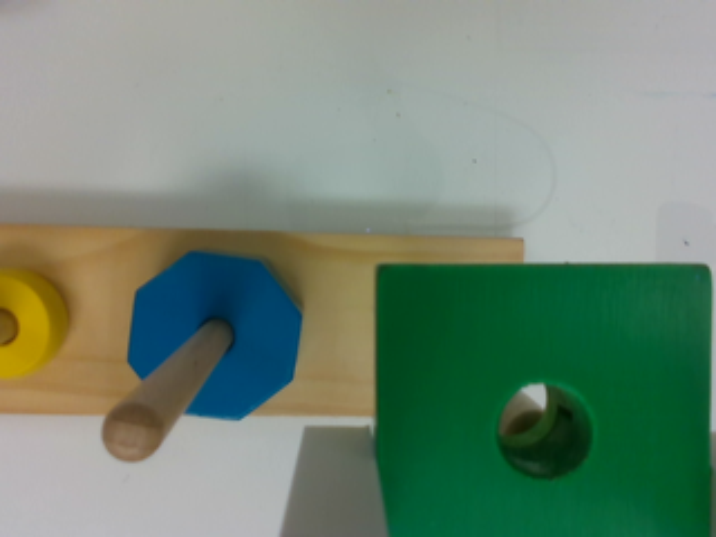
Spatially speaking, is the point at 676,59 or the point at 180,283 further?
the point at 676,59

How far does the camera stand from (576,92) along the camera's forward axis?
0.34 m

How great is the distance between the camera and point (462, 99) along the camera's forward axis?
0.33 metres

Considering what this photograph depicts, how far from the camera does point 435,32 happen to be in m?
0.33

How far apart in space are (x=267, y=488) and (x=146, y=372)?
0.10 meters

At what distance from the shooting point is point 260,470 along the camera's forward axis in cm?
34.0

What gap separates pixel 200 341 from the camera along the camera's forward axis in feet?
0.78

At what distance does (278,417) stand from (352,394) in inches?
1.68

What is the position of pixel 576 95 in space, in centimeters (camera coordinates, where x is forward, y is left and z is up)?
(33.7, -10.6, 8.4)

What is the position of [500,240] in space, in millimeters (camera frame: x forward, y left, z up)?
(321, -66, 12)

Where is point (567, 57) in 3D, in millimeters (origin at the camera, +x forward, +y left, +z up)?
(336, -101, 102)

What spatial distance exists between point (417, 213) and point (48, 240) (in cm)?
17.1

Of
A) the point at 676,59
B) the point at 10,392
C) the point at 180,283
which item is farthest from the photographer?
the point at 676,59

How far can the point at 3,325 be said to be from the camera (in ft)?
0.93

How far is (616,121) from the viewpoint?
1.111ft

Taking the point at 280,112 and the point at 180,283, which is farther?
the point at 280,112

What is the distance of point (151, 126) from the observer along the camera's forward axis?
1.077 ft

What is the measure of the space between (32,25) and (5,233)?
0.10 m

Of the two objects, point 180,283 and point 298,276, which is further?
point 298,276

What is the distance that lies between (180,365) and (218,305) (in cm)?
8.6

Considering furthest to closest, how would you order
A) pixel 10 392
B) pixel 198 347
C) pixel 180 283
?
pixel 10 392, pixel 180 283, pixel 198 347

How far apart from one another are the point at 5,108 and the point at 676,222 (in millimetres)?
328

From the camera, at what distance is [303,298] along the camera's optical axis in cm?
31.6
